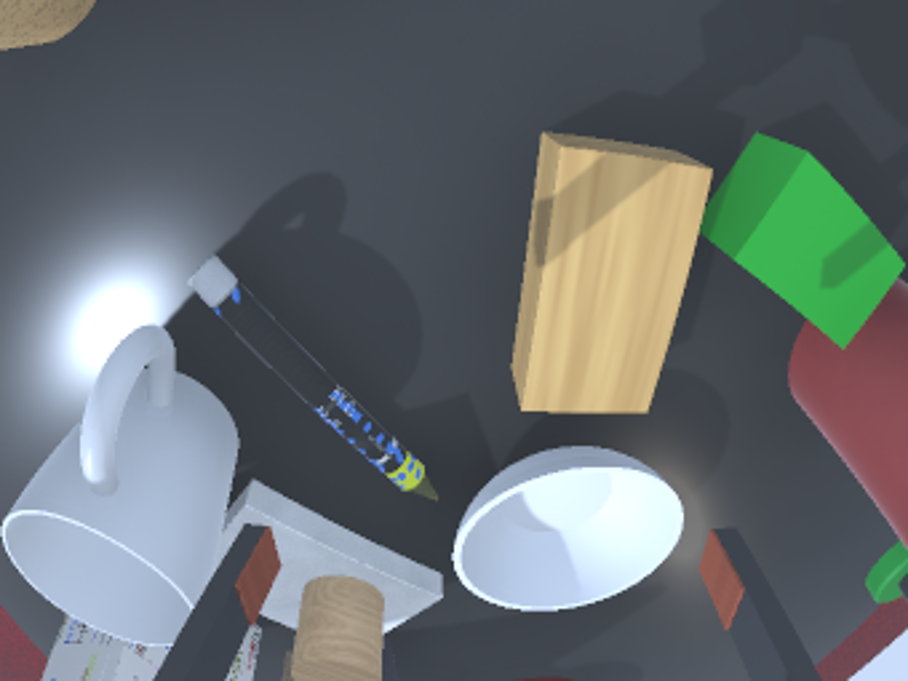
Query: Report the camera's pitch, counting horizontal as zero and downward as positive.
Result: ~60 degrees
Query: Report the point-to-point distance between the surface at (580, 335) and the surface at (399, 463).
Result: ~9 centimeters
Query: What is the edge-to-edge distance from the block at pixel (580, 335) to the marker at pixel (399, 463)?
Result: ~5 centimeters
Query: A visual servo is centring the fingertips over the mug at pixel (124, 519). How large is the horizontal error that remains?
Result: ~13 centimeters
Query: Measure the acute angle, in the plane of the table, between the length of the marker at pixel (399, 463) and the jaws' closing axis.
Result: ~57 degrees
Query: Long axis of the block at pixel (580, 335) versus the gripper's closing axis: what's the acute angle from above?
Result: ~85 degrees
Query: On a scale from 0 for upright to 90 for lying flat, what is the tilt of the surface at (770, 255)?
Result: ~90 degrees
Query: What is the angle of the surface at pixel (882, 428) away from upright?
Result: ~0 degrees
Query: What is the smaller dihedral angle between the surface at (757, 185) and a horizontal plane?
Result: ~90 degrees
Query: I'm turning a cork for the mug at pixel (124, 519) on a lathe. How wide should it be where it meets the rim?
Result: ~7 centimeters
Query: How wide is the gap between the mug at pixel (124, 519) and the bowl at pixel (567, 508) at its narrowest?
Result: ~9 centimeters
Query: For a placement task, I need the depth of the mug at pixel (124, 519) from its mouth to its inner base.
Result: ~8 centimeters
